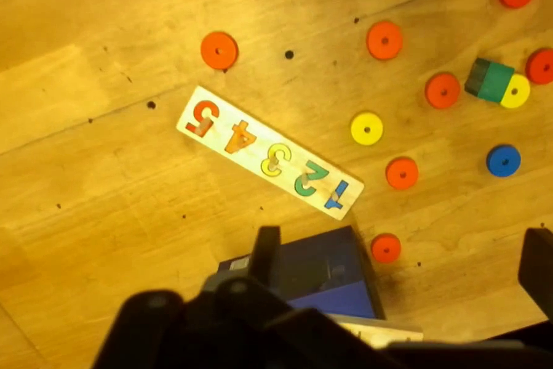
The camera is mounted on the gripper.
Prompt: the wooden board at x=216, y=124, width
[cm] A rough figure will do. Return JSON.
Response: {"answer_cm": 5}

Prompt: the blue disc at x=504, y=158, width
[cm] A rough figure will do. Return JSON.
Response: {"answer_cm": 4}

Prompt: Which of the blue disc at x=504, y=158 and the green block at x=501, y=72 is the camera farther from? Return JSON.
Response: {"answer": "blue disc"}

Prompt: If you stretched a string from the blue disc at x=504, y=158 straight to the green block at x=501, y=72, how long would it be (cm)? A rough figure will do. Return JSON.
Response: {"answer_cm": 11}

